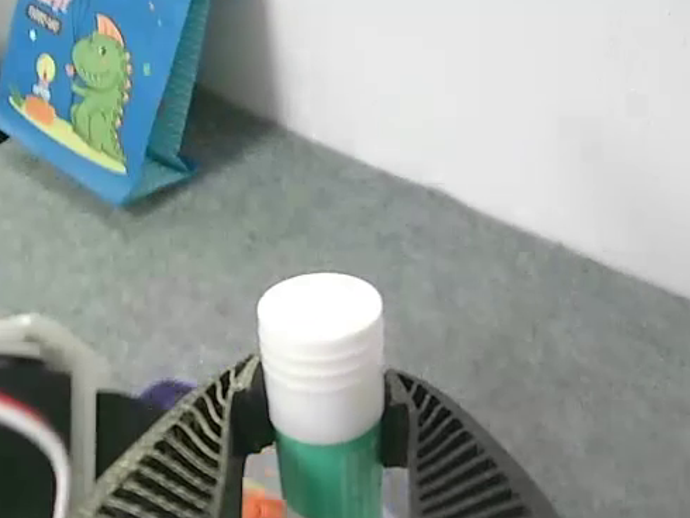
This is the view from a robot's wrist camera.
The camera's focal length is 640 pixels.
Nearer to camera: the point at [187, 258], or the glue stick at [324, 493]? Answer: the glue stick at [324, 493]
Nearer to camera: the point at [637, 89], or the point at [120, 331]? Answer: the point at [637, 89]
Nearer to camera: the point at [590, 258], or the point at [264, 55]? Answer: the point at [590, 258]
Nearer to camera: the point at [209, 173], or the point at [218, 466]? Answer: the point at [218, 466]
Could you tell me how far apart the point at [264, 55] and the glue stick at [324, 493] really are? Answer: 21.2 inches
